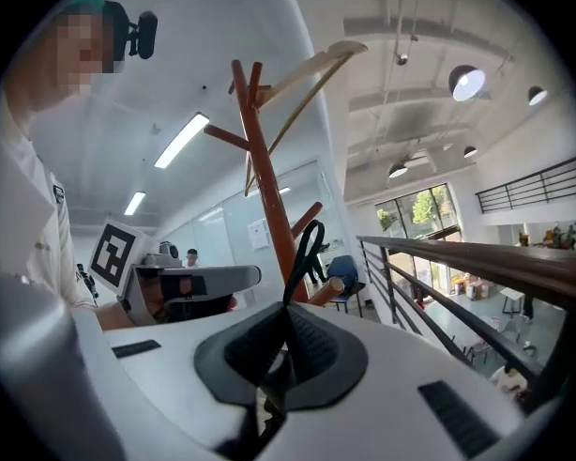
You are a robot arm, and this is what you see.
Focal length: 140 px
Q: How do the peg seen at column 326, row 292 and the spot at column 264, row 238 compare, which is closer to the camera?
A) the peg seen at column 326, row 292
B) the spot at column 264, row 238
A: A
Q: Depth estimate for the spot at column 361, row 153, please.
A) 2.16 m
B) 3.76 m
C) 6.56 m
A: B
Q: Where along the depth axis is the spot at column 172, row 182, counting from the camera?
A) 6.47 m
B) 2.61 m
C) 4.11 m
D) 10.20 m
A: B
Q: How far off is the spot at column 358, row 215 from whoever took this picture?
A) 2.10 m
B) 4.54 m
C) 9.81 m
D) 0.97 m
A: B
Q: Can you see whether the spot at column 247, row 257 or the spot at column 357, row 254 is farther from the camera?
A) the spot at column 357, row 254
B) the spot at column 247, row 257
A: B
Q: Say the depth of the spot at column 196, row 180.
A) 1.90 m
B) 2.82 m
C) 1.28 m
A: B
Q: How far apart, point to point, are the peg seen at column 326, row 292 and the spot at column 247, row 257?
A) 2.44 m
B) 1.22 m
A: A
